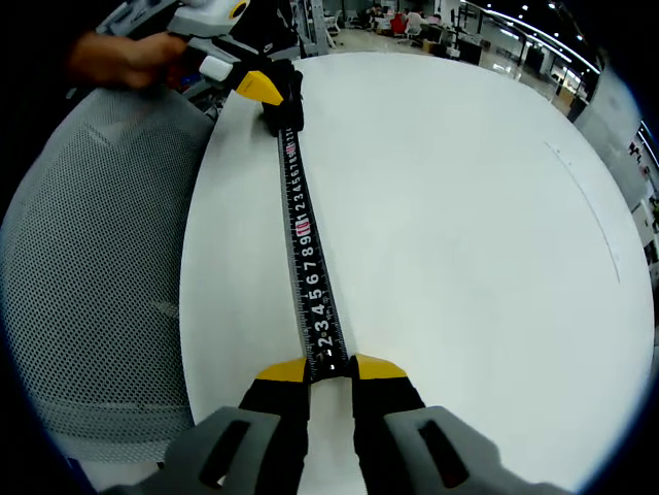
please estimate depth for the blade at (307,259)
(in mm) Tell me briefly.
Along the camera's viewing axis, the blade at (307,259) is 149 mm out.

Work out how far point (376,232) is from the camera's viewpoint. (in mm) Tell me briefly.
Point (376,232) sits 164 mm from the camera.

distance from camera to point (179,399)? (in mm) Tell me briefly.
The camera sees point (179,399) at a depth of 122 mm.

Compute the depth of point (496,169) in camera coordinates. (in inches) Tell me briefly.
The estimated depth of point (496,169) from the camera is 7.4 in.

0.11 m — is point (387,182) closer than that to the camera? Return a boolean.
false

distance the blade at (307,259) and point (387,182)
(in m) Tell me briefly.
The real-world distance between the blade at (307,259) and point (387,182) is approximately 0.103 m.

